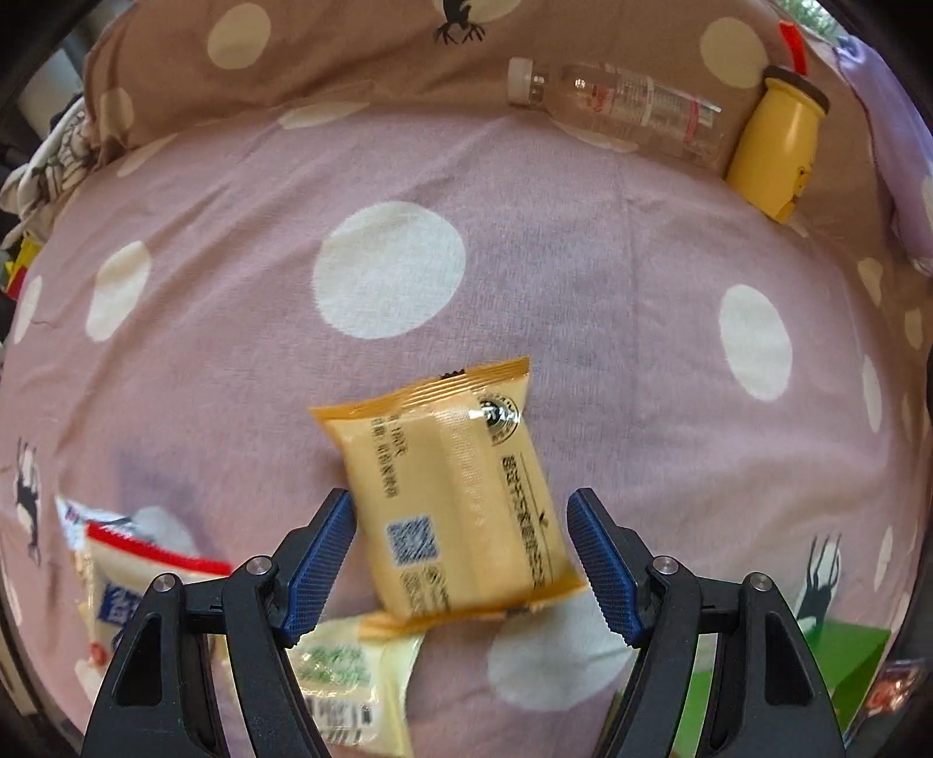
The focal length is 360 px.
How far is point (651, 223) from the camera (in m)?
0.159
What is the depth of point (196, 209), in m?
0.149
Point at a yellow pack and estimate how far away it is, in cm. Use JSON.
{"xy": [455, 509], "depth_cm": 10.4}
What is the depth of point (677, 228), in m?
0.160
